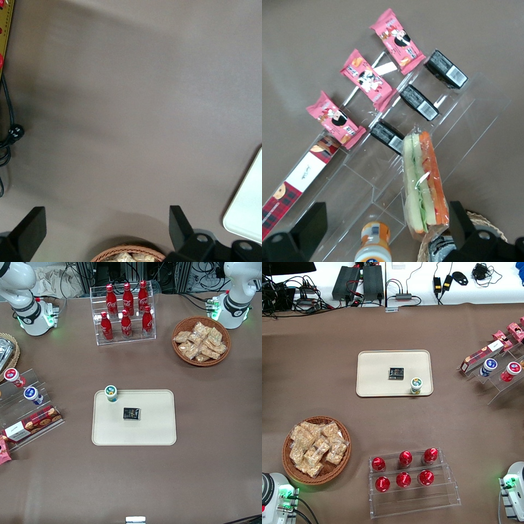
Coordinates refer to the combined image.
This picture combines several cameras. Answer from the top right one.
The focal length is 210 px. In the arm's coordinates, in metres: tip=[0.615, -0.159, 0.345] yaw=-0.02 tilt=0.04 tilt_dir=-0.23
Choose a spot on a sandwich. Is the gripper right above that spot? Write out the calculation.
Sandwich: at (423, 186)
Where the gripper would land: (393, 145)
Gap right in the image ≈ 0.043 m
Gap up in the image ≈ -0.043 m
Image right, in the arm's axes = (cos(yaw), sin(yaw)) = (cos(-0.02), sin(-0.02)) = (1.000, -0.020)
Image up, in the arm's axes = (-sin(yaw), cos(yaw)) = (0.020, 1.000)
Move = gap right × image right + gap up × image up = 0.043 × (1.000, -0.020) + (-0.043) × (0.020, 1.000) = (0.042, -0.044) m
New position = tip + move = (0.615, -0.159) + (0.042, -0.044) = (0.657, -0.203) m
Distance to move = √(0.042² + (-0.044)²) = 0.061 m
Lined up (within 0.02 m)? 0.061 ≥ 0.02, so no
